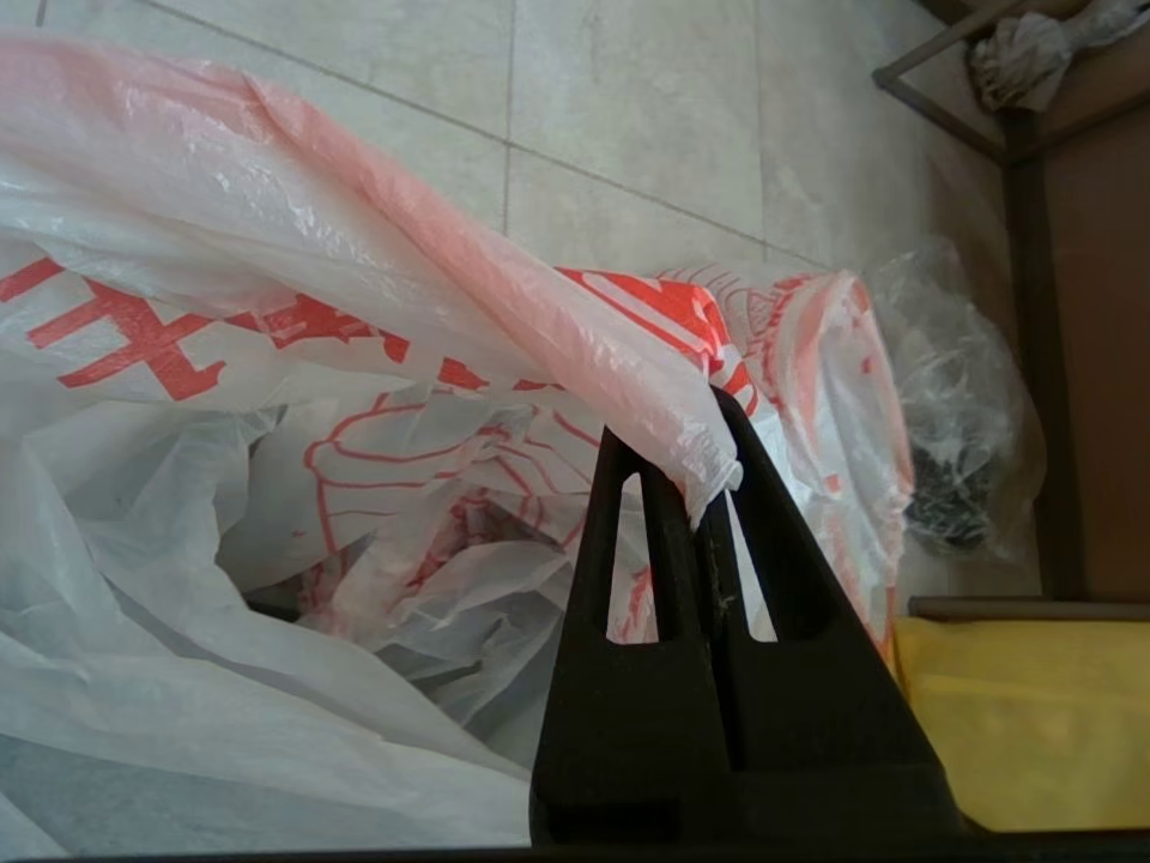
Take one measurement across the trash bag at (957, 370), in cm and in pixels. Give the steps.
Actual size ~ 38.0 cm
Edges: (938, 240), (986, 555)
Size in the image = sqrt((986 - 938)**2 + (555 - 240)**2) = 319 px
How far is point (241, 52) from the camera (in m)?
0.529
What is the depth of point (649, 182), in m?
0.744
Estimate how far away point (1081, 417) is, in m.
1.044
